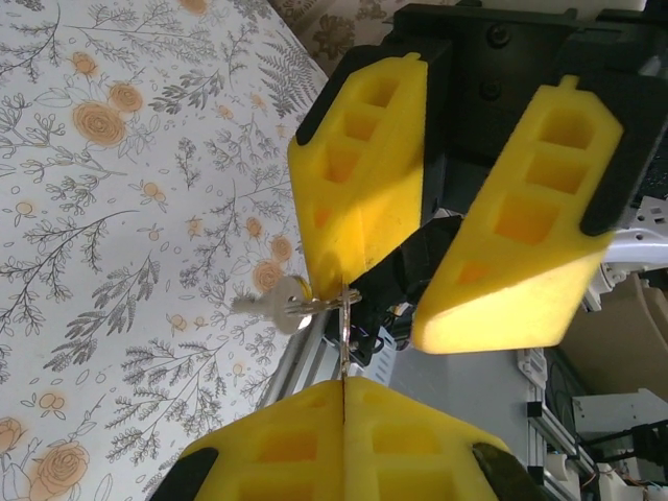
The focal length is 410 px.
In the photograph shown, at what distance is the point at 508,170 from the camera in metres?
0.084

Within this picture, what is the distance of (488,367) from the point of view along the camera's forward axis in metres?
0.699

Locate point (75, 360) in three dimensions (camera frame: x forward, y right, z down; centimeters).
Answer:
(27.4, -17.8, 7.4)

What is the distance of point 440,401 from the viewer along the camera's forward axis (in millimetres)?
568

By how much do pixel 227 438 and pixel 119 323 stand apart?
27.6 centimetres

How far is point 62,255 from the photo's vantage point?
11.30 inches

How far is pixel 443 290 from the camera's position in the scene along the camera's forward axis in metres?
0.077

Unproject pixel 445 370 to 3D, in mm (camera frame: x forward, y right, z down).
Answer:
(600, 159, 176)

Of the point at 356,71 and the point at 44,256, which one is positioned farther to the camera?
the point at 44,256

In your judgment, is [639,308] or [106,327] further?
[639,308]

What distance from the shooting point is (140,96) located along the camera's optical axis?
37.2 cm

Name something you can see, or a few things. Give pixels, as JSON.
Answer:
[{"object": "silver key", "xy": [273, 308]}, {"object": "key ring", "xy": [342, 324]}]

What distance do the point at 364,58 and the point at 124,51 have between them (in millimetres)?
355

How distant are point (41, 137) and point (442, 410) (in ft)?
1.790

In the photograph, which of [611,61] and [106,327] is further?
[106,327]

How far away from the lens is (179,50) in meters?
0.421

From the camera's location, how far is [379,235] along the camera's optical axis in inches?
4.61

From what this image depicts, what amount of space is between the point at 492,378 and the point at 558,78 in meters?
0.691
